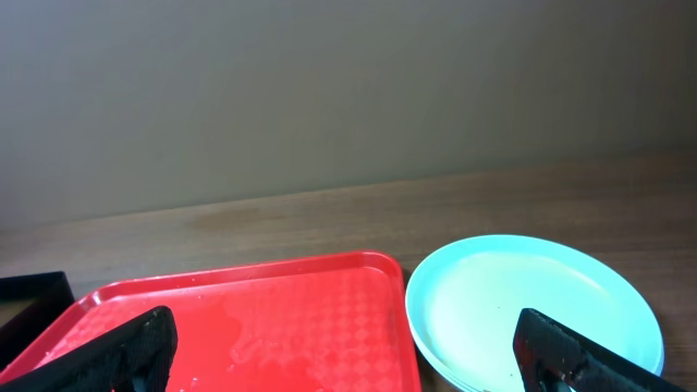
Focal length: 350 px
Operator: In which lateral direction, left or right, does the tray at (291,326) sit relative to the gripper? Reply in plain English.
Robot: From what I can see, left.
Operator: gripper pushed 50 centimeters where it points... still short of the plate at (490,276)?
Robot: no
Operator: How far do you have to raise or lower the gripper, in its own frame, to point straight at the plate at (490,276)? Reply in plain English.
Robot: You'd move 14.9 centimeters down.
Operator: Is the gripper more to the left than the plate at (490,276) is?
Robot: yes
